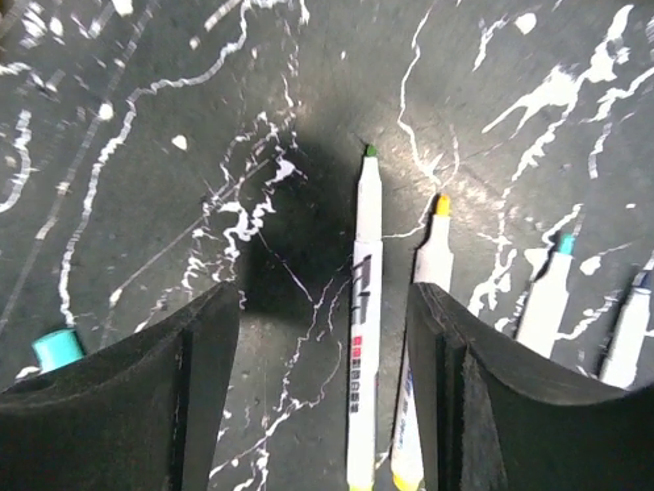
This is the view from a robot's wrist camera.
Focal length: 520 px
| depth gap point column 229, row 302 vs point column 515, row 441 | 7.6 centimetres. |
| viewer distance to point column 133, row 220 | 18.5 centimetres. |
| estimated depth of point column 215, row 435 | 12.3 centimetres. |
